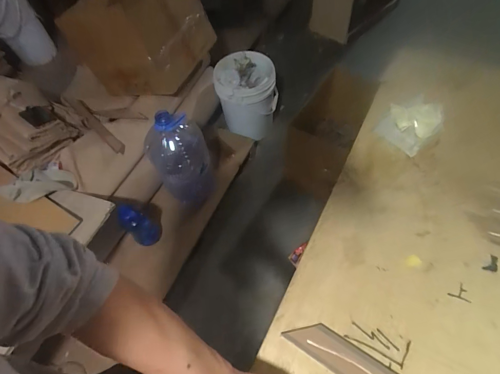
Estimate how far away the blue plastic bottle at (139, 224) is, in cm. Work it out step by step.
Endpoints: (117, 206), (159, 240)
True size ≈ 20.4 cm
Apparent size = sqrt((159 - 117)^2 + (240 - 206)^2) = 54 px
Focal length ≈ 310 px
Distance from the camera = focal length * true size / apparent size = 310 * 20.4 / 54 = 117.1 cm
